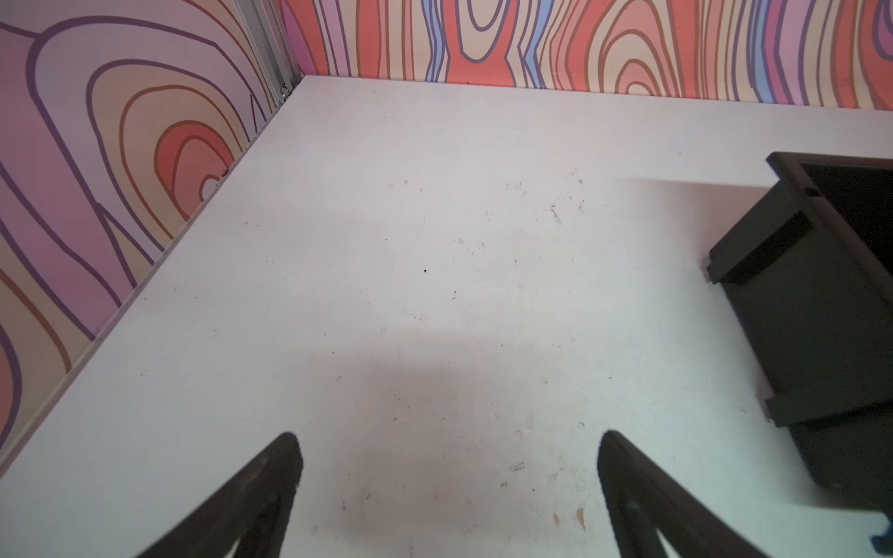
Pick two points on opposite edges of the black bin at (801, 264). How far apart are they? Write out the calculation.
Real span ≈ 16.0 cm
Edge pixels: (800, 154), (800, 452)
Apparent span = 452 - 154 = 298 px
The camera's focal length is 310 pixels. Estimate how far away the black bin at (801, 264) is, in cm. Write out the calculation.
Distance from the camera = focal length · real span / apparent span = 310 · 16.0 / 298 = 16.6 cm
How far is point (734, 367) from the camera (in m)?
0.197
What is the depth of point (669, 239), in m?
0.255
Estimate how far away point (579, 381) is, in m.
0.192
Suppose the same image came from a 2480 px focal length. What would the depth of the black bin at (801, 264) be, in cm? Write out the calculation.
Distance from the camera = focal length · real span / apparent span = 2480 · 16.0 / 298 = 133.2 cm
